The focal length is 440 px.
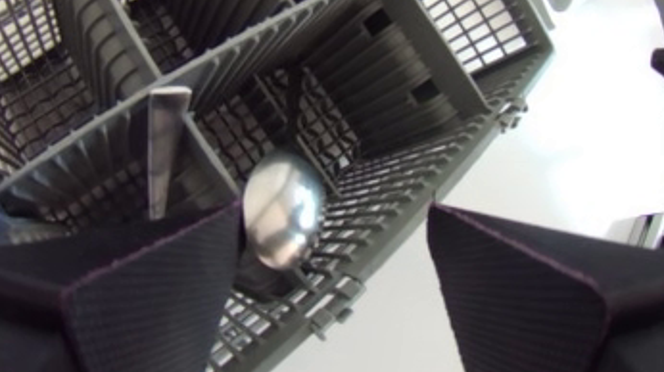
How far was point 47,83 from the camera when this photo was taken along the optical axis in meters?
0.18

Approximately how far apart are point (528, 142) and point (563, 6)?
15.4 centimetres

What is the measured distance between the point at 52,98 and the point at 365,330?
0.712 feet

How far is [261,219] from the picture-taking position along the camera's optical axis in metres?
0.11

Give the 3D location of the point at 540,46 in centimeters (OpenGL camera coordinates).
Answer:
(10.3, 6.4, -18.8)

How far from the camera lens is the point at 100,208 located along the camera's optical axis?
19.1 cm

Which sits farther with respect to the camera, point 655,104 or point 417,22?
point 655,104

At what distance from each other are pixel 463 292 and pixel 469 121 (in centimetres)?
10.2

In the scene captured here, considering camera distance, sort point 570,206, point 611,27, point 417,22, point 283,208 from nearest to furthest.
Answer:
point 283,208
point 417,22
point 570,206
point 611,27

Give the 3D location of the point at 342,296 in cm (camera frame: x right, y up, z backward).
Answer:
(0.3, -3.2, -12.1)

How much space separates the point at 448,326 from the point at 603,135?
29.2 cm

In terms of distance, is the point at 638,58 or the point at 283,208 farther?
the point at 638,58

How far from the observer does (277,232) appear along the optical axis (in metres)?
0.12

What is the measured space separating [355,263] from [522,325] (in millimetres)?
67

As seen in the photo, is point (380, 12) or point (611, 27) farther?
point (611, 27)

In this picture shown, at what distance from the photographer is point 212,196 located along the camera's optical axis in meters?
0.14

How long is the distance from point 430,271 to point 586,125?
255mm

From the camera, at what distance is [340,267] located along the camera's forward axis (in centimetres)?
13.1

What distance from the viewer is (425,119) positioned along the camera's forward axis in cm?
20.1

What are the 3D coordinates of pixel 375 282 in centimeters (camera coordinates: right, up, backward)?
(2.6, -6.0, -26.1)

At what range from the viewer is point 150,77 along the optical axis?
11.7 centimetres

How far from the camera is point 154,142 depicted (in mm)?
116

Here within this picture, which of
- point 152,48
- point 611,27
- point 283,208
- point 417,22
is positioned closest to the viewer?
point 283,208
